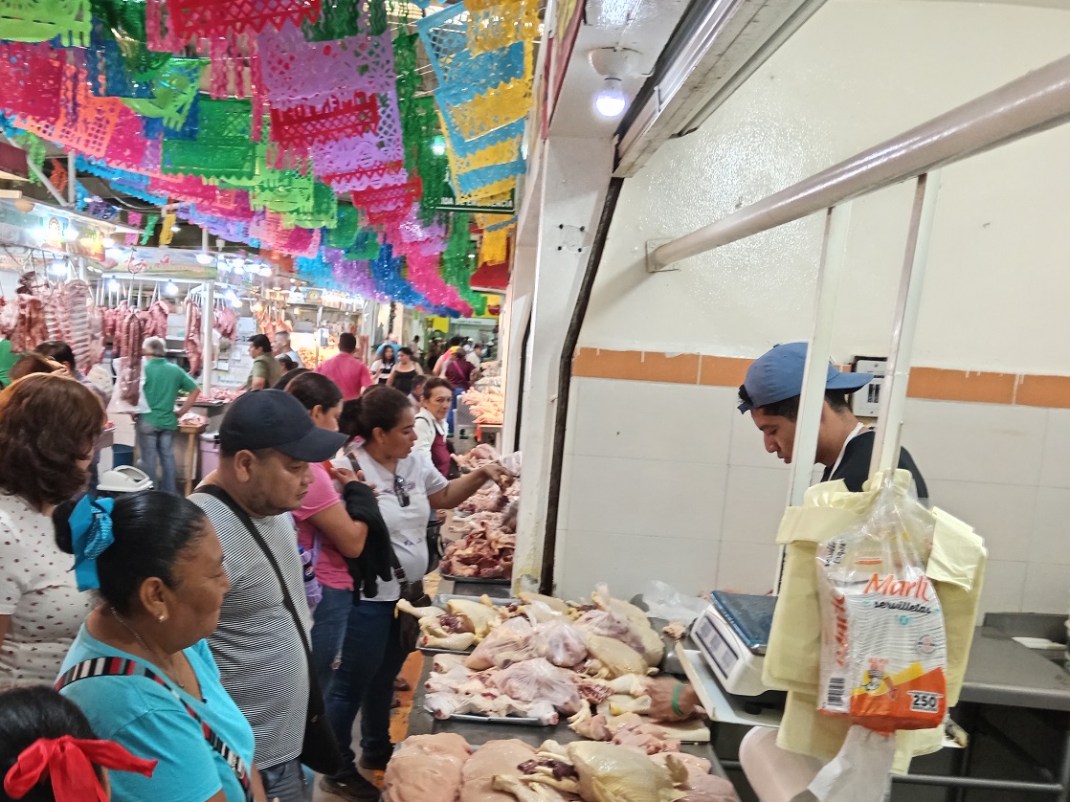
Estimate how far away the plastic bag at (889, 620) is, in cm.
128.0
